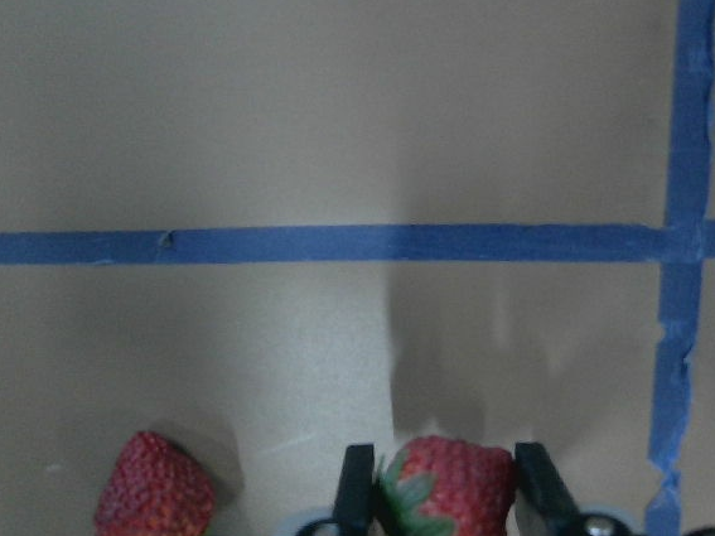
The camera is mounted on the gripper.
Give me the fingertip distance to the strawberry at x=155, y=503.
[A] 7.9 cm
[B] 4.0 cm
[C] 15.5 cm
A
